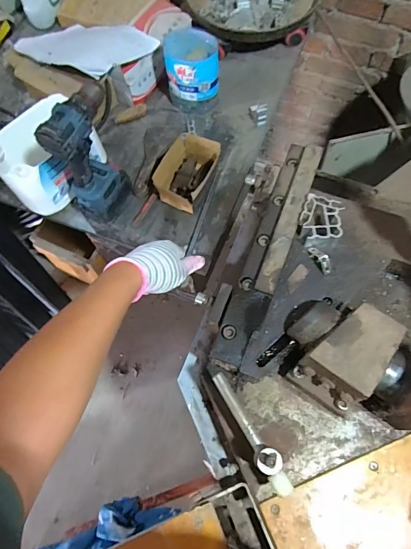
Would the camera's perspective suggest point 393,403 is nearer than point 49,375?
No

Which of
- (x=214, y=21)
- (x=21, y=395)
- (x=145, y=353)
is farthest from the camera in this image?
(x=145, y=353)

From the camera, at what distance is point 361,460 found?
1.634ft

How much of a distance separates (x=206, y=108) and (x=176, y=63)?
142 millimetres

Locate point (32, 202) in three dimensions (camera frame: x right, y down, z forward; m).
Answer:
(-0.349, -0.146, 0.763)

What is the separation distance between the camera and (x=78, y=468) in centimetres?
131.7

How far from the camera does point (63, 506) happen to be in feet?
4.14

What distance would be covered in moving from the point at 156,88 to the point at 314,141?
778 millimetres

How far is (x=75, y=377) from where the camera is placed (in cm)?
36.3

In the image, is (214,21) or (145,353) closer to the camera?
(214,21)

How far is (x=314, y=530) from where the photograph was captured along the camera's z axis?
0.47 metres

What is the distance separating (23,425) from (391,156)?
102.2cm

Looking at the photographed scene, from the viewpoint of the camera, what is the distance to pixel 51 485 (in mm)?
1289

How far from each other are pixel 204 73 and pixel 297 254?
19.17 inches

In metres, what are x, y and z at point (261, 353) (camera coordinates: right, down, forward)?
(0.078, 0.109, 0.516)

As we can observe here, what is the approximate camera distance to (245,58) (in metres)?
0.97

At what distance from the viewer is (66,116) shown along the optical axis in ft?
1.96

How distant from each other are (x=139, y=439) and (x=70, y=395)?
3.609ft

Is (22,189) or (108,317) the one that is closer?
(108,317)

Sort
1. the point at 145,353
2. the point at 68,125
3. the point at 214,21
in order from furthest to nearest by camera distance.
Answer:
the point at 145,353 → the point at 214,21 → the point at 68,125

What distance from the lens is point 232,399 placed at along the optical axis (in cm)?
48.6

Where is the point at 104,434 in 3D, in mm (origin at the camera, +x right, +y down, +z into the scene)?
(-365, 580, 1357)

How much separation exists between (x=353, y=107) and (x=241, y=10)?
622 millimetres
